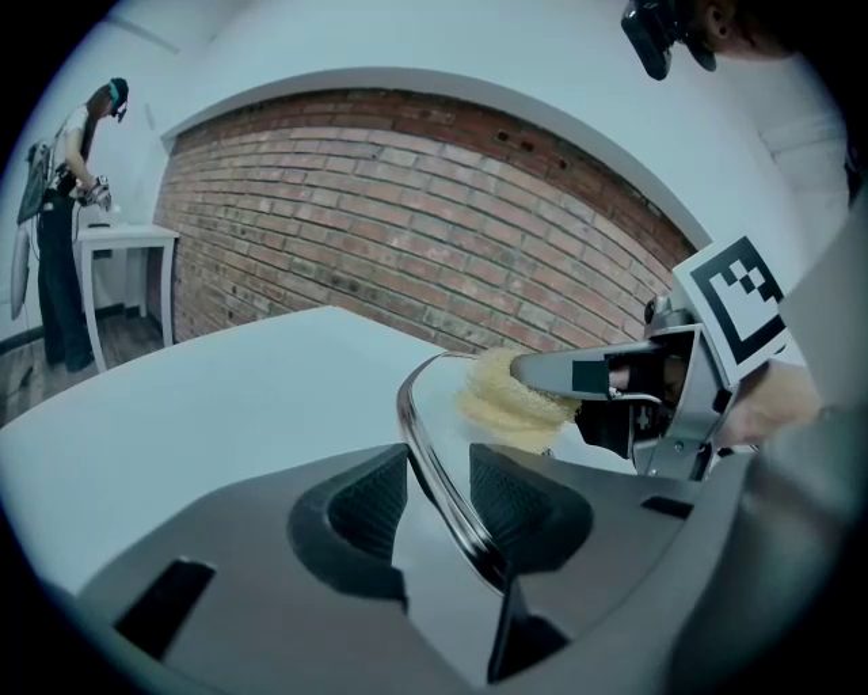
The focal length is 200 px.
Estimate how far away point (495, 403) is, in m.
0.171
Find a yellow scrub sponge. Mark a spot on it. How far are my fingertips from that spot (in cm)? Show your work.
Where the fingertips would meet: at (450, 440), depth: about 11.0 cm
Yellow scrub sponge: at (510, 401), depth: about 16.2 cm
Forward = object depth - fingertip depth = 16.2 - 11.0 = 5.2 cm
Right of the fingertips: about 5.4 cm
Down from the fingertips: about -0.8 cm
Straight-line distance = sqrt(forward^2 + right^2 + down^2) = sqrt(5.2^2 + 5.4^2 + (-0.8)^2) = 7.5 cm
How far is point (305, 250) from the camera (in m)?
0.555
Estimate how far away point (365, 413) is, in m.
0.198
